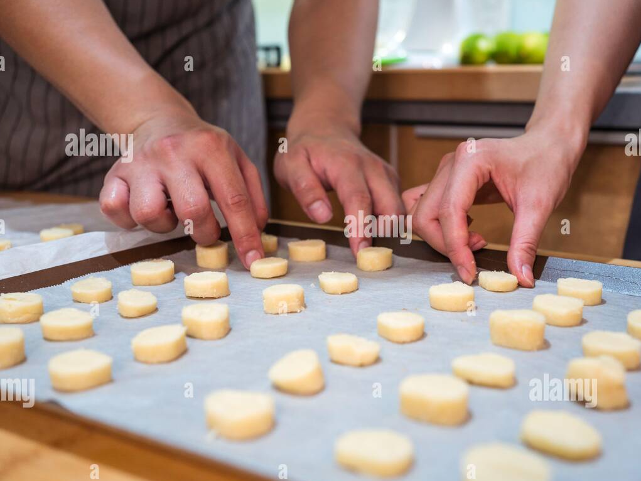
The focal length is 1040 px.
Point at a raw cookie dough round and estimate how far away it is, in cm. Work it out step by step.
Position in the image: (505, 473)
Edges: (462, 467), (550, 480)
Apparent size = sqrt((550 - 462)^2 + (480 - 467)^2) = 89 px
True size ≈ 3.8 cm
Distance from the camera = focal length * true size / apparent size = 1040 * 3.8 / 89 = 44.4 cm
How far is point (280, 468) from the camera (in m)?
0.453
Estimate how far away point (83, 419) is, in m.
0.487
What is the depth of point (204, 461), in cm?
46.2
